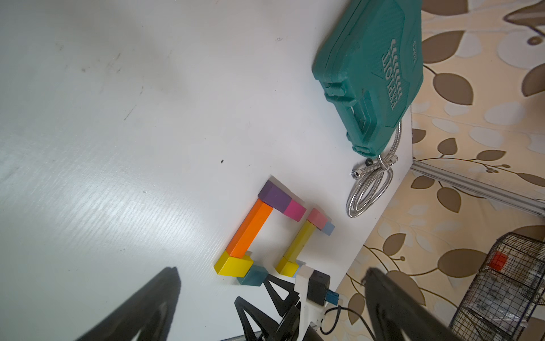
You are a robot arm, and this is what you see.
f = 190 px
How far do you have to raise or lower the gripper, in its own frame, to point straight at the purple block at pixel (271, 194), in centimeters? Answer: Down 7.2 centimeters.
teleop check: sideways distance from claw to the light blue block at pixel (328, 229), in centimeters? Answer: Right 13.6 centimeters.
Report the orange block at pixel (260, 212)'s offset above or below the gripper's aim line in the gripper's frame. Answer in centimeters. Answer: Down 9.5 centimeters.
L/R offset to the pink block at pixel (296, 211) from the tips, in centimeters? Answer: Right 4.4 centimeters.
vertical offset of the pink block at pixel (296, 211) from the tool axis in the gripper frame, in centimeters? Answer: Down 12.9 centimeters.
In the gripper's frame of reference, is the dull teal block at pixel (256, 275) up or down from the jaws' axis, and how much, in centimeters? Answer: Down 22.0 centimeters.
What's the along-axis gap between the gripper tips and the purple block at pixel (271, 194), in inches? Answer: Approximately 7.0 inches.
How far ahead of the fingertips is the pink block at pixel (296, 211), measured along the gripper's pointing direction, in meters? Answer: Approximately 0.212 meters.
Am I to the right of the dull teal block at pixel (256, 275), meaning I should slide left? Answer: Yes.
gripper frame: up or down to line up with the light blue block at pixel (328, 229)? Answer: Down.
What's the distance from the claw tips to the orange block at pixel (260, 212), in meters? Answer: Approximately 0.193 meters.
